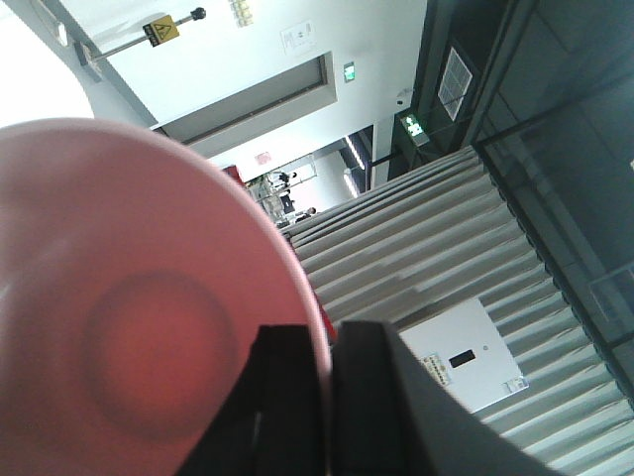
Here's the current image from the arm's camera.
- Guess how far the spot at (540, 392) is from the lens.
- Around 228.5 centimeters
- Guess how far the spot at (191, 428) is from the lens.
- Around 16.0 centimeters
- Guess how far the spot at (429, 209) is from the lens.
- Around 265.6 centimeters
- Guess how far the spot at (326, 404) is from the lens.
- Around 9.7 centimeters
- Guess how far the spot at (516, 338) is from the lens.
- Around 236.7 centimeters
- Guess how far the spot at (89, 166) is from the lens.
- Around 13.9 centimeters
